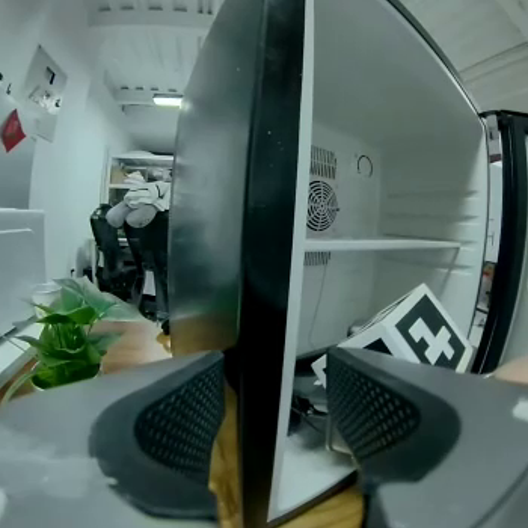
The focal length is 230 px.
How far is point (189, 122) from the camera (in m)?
0.152
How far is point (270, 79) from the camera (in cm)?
8.0
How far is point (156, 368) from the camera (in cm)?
7.2
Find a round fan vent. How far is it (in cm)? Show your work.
Position in the image: (323, 205)
Edges: (323, 181), (323, 230)
Apparent size = 230 - 181 = 49 px
Real size ~ 7.9 cm
Distance = focal length * real size / apparent size = 230 * 7.9 / 49 = 37.1 cm
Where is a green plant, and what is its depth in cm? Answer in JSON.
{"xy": [73, 338], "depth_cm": 19.8}
